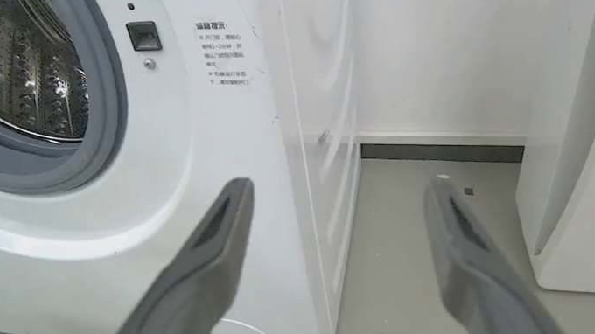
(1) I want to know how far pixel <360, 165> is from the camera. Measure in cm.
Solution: around 91.5 centimeters
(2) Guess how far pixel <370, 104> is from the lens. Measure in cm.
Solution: around 88.1 centimeters
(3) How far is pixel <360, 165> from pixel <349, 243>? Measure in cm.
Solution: around 22.5 centimeters
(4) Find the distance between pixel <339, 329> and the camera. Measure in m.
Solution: around 0.641 meters
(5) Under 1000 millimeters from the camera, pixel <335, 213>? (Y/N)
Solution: Y
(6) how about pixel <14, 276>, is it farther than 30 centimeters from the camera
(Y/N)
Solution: Y
